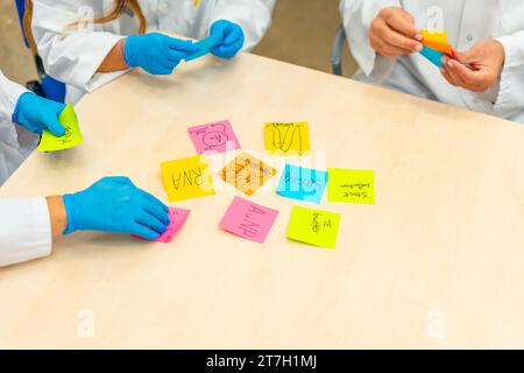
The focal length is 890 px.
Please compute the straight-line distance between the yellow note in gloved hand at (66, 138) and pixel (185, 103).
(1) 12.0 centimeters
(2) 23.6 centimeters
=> 2
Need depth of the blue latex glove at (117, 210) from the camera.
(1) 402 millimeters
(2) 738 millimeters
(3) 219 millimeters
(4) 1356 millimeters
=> 4
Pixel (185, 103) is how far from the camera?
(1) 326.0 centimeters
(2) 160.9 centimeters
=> 2
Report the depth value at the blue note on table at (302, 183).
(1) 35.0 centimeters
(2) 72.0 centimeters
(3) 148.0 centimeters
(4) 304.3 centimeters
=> 3
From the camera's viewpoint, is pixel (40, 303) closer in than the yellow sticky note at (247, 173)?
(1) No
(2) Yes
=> 2
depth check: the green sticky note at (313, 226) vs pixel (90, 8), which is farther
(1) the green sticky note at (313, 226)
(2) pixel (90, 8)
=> 2
